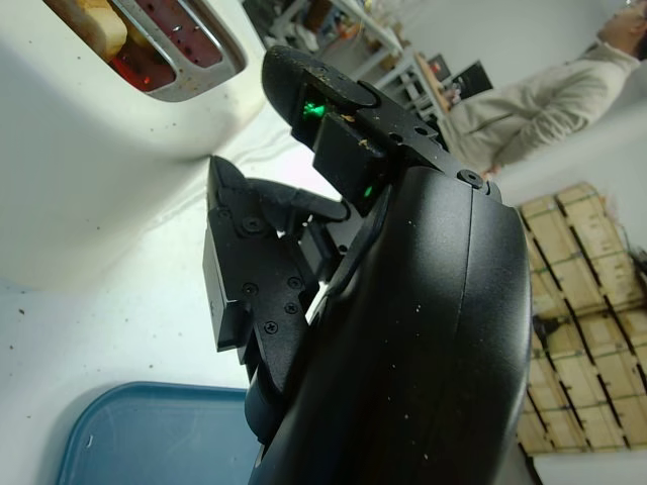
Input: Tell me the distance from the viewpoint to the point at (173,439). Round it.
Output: about 20 centimetres
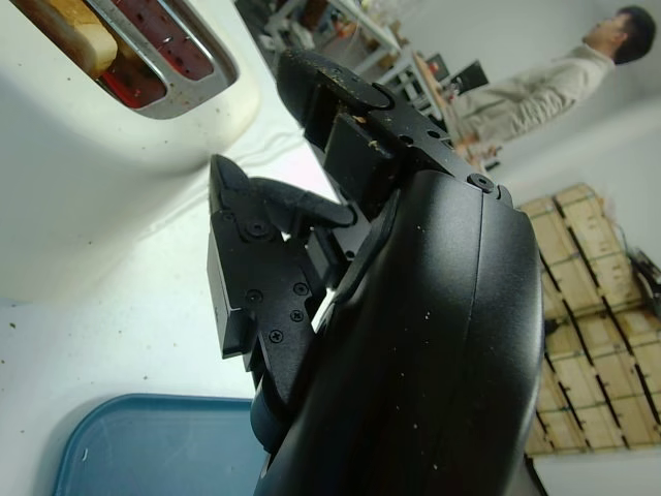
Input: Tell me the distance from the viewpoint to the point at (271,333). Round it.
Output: about 7 centimetres
